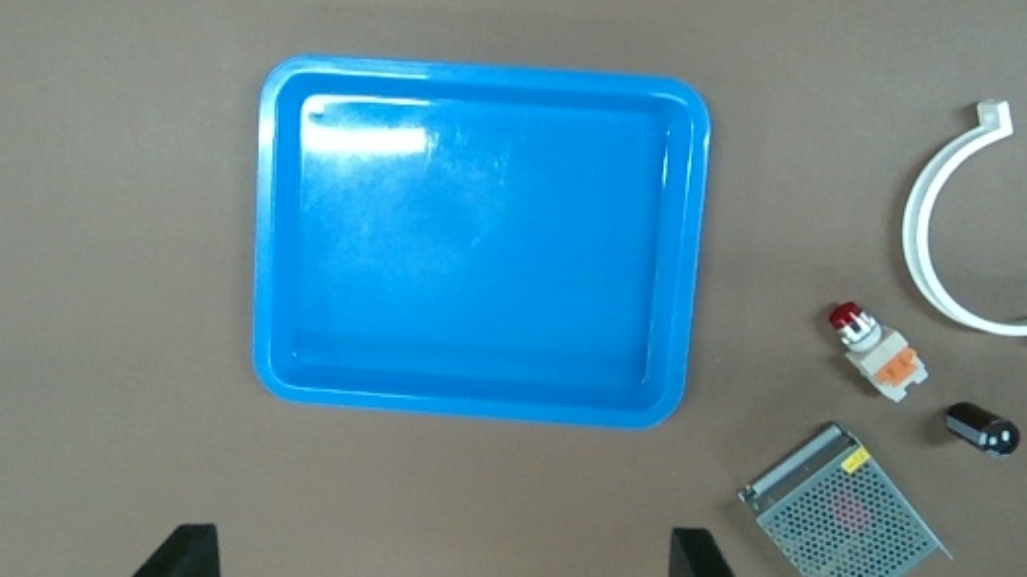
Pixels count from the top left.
Could a parallel gripper set to 6.8 inches close around the blue tray? Write 1 for yes and 0 for no.
0
What distance is there between the blue tray at [478, 232] and the capacitor at [970, 421]? No need to be exact. Write numbers in words.
Sixteen inches
i need the depth for the blue tray
No need to be exact. Write numbers in words.
Twenty-four inches
